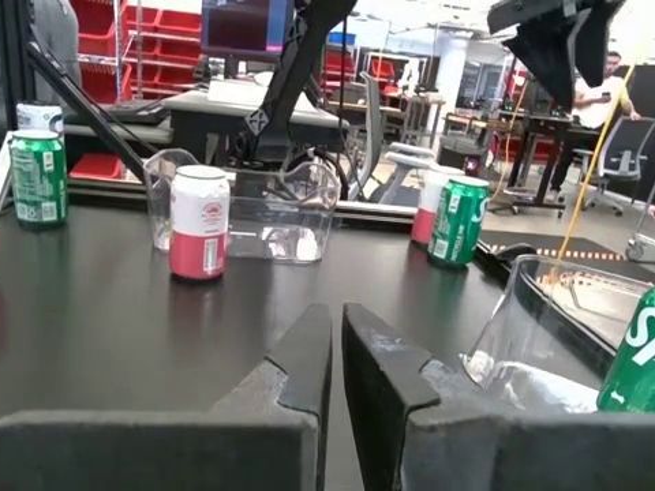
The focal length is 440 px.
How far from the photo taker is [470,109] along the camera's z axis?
15.832 feet

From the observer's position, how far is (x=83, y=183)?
28.66 inches

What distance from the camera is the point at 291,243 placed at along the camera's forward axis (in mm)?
597

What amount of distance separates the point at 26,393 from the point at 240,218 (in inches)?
12.86

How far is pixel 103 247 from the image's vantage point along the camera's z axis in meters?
0.55

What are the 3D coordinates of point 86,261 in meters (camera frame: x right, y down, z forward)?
(-0.287, 0.019, 0.504)

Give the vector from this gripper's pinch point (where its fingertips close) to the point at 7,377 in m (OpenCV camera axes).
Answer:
(-0.239, 0.079, 0.198)

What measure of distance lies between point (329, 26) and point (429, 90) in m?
4.50

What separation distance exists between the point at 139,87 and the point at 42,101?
310.9cm

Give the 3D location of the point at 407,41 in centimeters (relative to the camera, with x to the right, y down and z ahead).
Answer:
(79.7, -207.2, 460.2)

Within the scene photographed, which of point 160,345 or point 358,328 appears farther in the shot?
point 160,345

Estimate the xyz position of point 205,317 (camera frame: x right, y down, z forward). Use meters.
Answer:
(-0.121, 0.071, 0.429)

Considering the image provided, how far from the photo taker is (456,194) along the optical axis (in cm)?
65.0

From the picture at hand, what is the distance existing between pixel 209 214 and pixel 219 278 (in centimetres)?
8.1

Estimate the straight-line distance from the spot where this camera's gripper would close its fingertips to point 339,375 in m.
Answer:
0.02

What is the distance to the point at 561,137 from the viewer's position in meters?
4.66

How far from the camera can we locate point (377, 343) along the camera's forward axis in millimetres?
83

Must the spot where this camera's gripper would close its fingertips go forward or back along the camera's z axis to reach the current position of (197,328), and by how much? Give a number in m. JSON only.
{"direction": "forward", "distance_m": 0.299}

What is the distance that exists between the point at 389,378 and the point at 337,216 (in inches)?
28.91

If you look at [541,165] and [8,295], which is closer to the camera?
[8,295]

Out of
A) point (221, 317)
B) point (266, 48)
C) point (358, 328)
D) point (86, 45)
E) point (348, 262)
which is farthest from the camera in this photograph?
point (86, 45)

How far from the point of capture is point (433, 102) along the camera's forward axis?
4671 millimetres

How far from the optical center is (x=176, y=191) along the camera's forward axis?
469 mm

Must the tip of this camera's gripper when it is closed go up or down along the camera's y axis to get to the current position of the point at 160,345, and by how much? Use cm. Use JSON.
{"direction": "down", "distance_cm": 6.8}

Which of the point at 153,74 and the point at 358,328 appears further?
the point at 153,74

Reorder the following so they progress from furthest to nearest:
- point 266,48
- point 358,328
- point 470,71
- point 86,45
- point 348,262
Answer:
point 470,71
point 86,45
point 266,48
point 348,262
point 358,328

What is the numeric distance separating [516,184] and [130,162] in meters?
5.04
